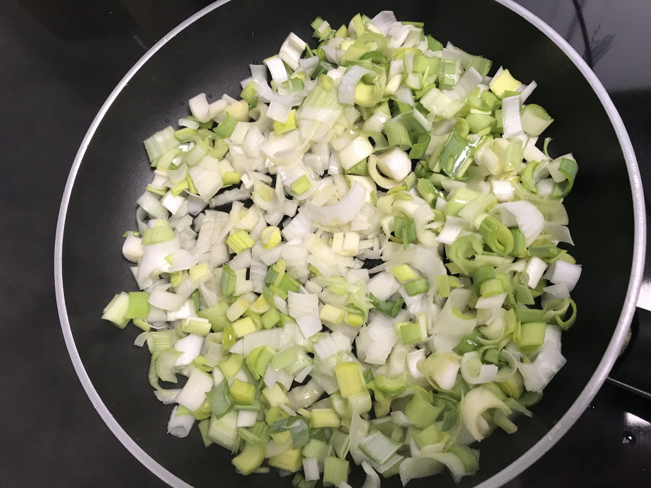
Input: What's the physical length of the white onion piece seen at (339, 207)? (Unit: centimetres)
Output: ~3.0 cm.
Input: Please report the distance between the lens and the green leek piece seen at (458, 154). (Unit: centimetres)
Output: ~23.1 cm.
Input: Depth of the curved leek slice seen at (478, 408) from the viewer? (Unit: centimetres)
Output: ~19.9 cm.
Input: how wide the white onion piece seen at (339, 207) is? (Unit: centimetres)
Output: ~1.1 cm.
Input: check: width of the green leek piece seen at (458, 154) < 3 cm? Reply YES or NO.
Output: YES.
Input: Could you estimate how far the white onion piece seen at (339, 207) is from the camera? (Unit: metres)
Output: ~0.227 m.
